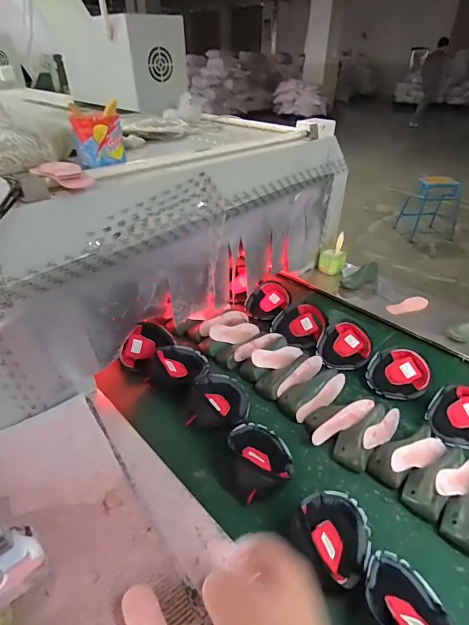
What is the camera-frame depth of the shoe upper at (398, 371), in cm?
90.8
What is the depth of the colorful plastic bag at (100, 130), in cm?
71.9
